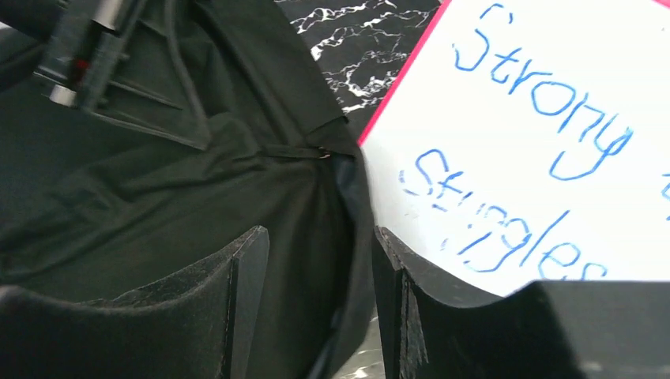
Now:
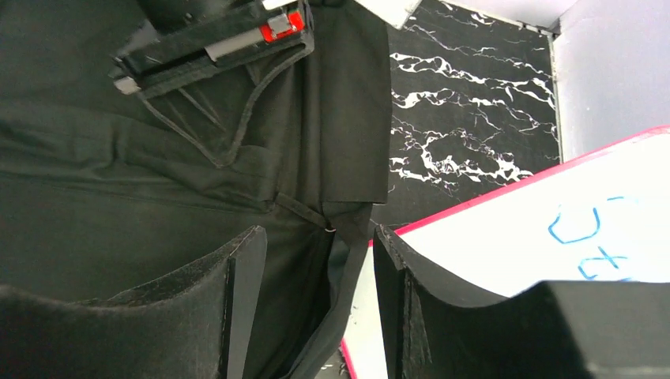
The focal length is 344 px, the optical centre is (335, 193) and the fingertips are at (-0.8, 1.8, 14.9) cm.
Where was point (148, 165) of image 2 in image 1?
[147, 188]
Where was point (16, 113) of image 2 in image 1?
[22, 217]
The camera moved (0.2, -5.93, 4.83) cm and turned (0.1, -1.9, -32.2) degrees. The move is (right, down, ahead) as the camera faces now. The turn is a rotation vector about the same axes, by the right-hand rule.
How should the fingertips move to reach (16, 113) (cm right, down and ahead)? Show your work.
Match in image 1: (22, 217)
Lens distortion: small
Without the rotation = (22, 217) rotated by (-0.1, 1.9, 32.2) degrees = (76, 54)
Parallax in x = 76 - 16 = 60 px
Pixels from centre = 76 - 335 = -259 px
Depth = (focal length × move right - pixels from centre × move ahead) / parallax = (344 × 0.2 - (-259) × 4.83) / 60 = (68.8 - (-1250.97)) / 60 = 1319.77 / 60 = 22.0 cm
Right of the camera ≈ -20.7 cm
Down from the camera ≈ -5.2 cm
From the fingertips = (right, down, depth) - fingertips = (-20.7, -5.2, 22.0) - (-0.8, 1.8, 14.9) = (-19.9, -7.0, 7.1) cm
Would closing now pinch that exact spot? no
